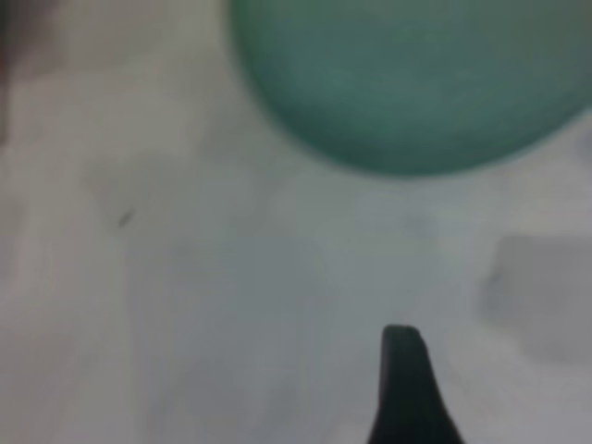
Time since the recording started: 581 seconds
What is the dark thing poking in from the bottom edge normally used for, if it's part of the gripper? Gripping objects
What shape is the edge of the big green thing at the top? Curved, rounded
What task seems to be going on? Unclear, perhaps reaching for something on a surface
Give the 3D distance separating point [407, 372] and point [494, 29]. In cm, please. No need to be exact. Number only. 20
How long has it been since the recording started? 581 seconds
How far is point [407, 372] from where the picture was taken? In cm, please. No need to be exact. Number only. 10
How far away from the viewer does the green plate at [407, 83] sit? In cm, please. No need to be exact. Number only. 27
